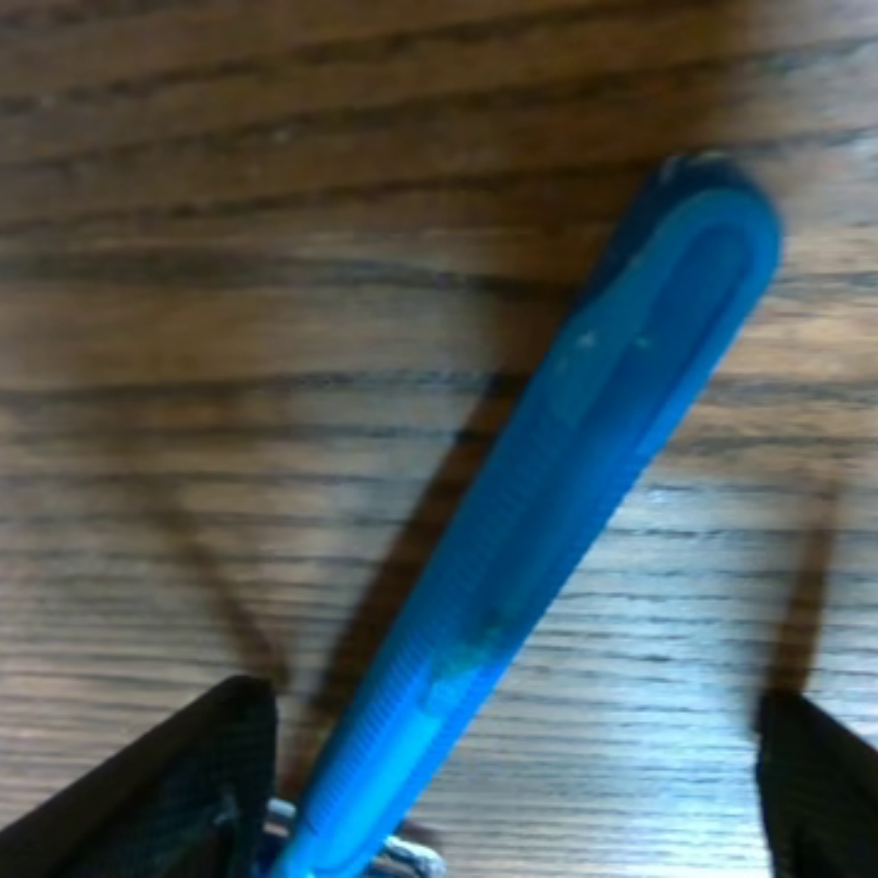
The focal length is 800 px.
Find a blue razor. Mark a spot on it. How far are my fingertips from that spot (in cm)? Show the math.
Where the fingertips would meet: at (504, 721), depth: about 9.5 cm
Blue razor: at (681, 279), depth: about 5.8 cm
Forward = object depth - fingertip depth = 5.8 - 9.5 = -3.7 cm
Right of the fingertips: about 1.3 cm
Down from the fingertips: about -4.6 cm
Straight-line distance = sqrt(forward^2 + right^2 + down^2) = sqrt((-3.7)^2 + 1.3^2 + (-4.6)^2) = 6.0 cm
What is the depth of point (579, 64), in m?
0.056
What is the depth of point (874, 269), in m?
0.063
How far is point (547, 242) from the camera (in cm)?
6.4
